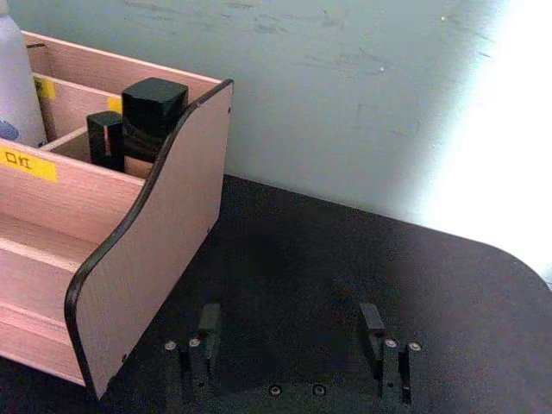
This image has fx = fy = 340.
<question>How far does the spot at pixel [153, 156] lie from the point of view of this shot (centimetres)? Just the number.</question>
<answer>20</answer>
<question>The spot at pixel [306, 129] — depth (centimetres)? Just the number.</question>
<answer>38</answer>
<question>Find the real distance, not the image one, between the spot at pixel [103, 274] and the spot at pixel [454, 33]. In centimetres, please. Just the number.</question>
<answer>34</answer>
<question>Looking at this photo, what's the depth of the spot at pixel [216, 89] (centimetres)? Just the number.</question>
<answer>24</answer>
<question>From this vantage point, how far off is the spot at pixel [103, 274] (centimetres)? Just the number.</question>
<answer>16</answer>
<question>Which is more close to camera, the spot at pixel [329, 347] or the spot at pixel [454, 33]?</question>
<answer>spot at pixel [329, 347]</answer>
